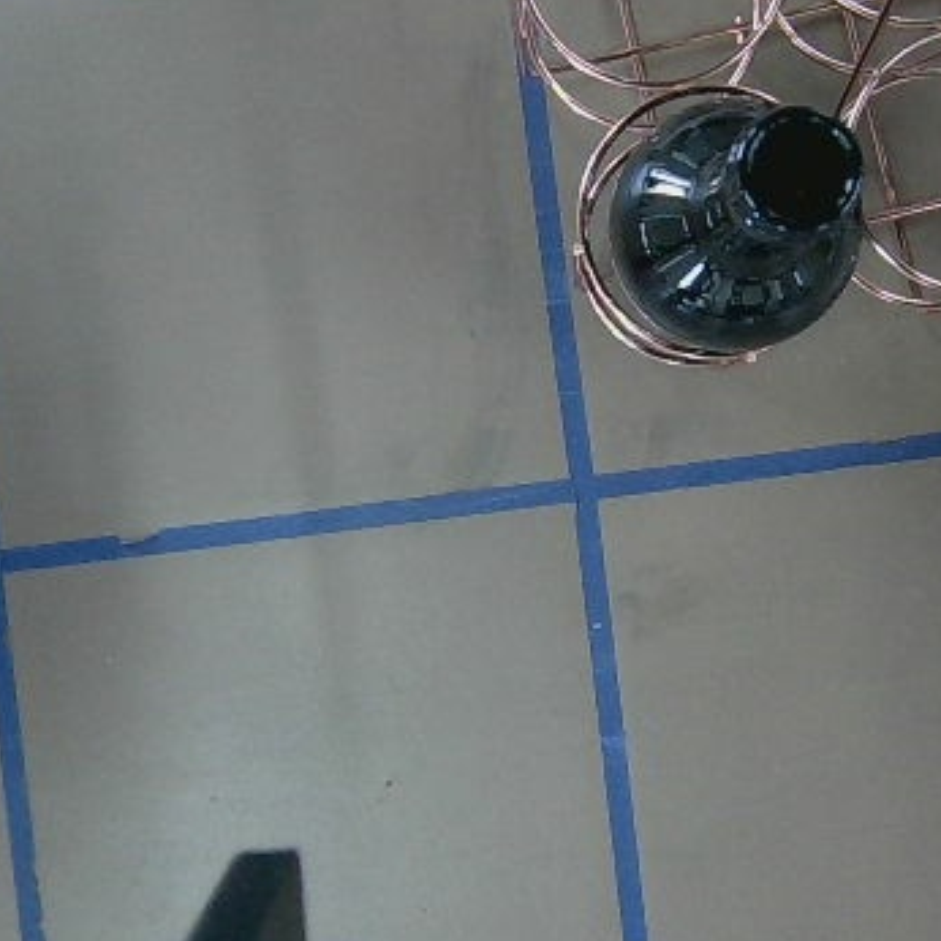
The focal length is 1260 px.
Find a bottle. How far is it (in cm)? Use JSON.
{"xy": [732, 210], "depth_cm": 27.2}
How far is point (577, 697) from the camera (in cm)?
51.4
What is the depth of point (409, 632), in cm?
51.4
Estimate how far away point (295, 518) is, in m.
0.515
